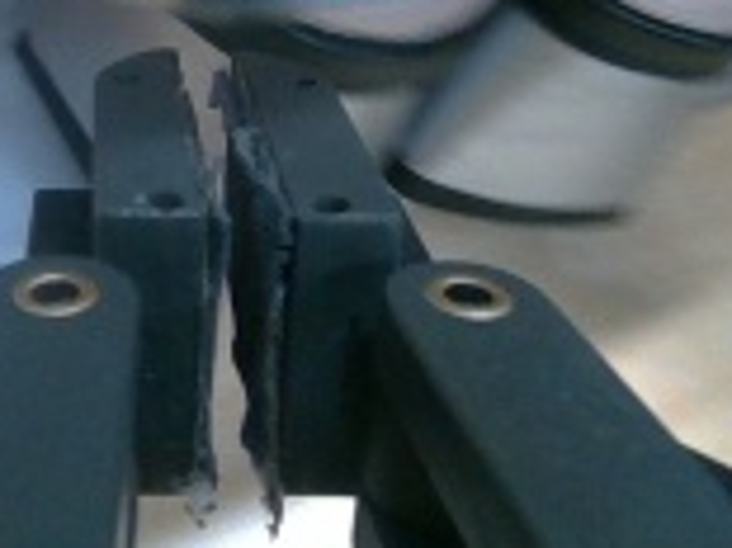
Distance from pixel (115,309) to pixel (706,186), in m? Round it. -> approximately 0.20 meters
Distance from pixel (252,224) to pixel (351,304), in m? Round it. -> approximately 0.01 meters
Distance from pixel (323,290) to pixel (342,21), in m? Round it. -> approximately 0.05 meters
